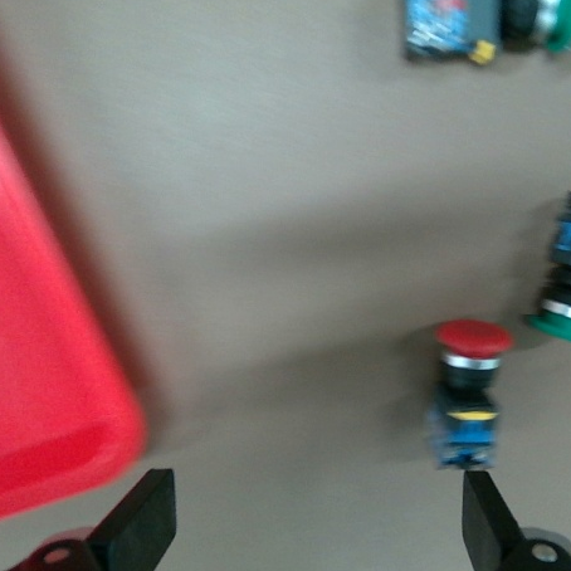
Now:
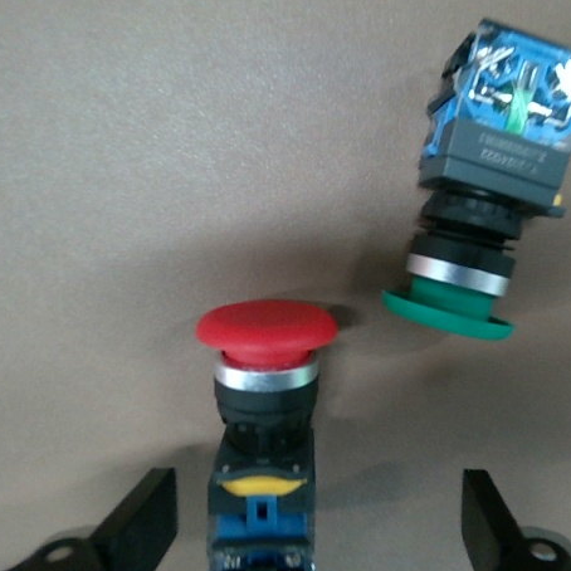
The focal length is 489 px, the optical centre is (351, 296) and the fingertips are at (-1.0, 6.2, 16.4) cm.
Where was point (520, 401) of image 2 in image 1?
out of view
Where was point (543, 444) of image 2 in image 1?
out of view
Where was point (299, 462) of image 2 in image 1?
[492, 404]
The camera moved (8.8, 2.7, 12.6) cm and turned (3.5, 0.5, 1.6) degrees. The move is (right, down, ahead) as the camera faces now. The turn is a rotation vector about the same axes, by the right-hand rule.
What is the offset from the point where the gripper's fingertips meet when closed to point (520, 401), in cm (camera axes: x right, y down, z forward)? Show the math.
Match in image 1: out of view, so can't triangulate
Depth ≈ 17.1 cm
Right of the camera = (x - centre x) × depth / focal length = (520 - 351) × 17.1 / 489 = 5.9 cm
Down from the camera = (y - centre y) × depth / focal length = (401 - 296) × 17.1 / 489 = 3.7 cm
From the fingertips = (right, down, depth) - fingertips = (5.9, 3.7, 17.1) - (-1.0, 6.2, 16.4) = (6.9, -2.5, 0.7) cm
Would the fingertips close on that exact spot? no
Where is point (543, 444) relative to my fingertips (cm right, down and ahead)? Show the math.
Match in image 1: out of view, so can't triangulate
Depth ≈ 17.5 cm
Right of the camera ≈ 7.0 cm
Down from the camera ≈ 5.4 cm
From the fingertips = (right, down, depth) - fingertips = (7.0, 5.4, 17.5) - (-1.0, 6.2, 16.4) = (8.0, -0.8, 1.1) cm
Would the fingertips close on that exact spot? no
